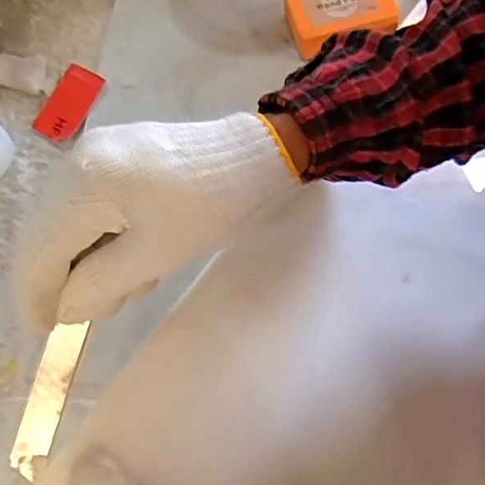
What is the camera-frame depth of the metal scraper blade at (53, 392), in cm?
28.9
